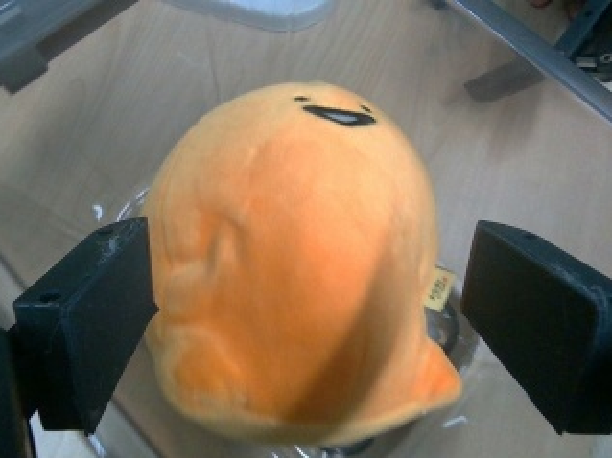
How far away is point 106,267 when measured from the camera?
75 millimetres

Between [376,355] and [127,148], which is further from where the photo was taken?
[127,148]

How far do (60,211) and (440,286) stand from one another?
8.13 inches

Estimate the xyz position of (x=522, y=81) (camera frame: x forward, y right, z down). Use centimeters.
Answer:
(28.8, 14.3, -9.8)

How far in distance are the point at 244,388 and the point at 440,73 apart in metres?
0.246

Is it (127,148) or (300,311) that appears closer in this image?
(300,311)

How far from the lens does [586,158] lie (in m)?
0.276

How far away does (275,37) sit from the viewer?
279mm

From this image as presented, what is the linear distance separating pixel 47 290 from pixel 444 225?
22.4cm

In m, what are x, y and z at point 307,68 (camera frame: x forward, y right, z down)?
(0.275, 0.001, -0.106)

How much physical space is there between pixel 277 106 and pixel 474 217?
0.522ft

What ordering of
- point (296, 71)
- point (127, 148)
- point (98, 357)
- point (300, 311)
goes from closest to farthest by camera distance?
point (98, 357)
point (300, 311)
point (127, 148)
point (296, 71)

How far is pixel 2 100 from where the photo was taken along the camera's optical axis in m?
0.244

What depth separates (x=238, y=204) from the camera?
0.131 meters

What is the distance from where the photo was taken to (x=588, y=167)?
0.899 ft

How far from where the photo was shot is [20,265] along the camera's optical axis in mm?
217

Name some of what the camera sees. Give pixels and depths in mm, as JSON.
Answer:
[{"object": "plush toy", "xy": [296, 259], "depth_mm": 121}]

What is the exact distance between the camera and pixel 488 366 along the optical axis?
23.1 cm
